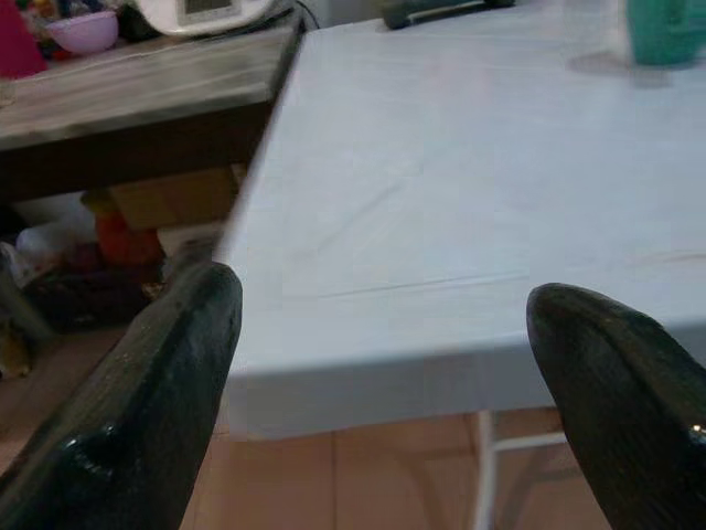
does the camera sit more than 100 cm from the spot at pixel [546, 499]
no
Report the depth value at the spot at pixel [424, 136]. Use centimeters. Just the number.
30.6
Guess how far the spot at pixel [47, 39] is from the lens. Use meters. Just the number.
0.955
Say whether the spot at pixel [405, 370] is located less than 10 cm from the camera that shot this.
no
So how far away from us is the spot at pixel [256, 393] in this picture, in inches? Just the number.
6.3
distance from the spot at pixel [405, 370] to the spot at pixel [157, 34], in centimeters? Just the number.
111.9
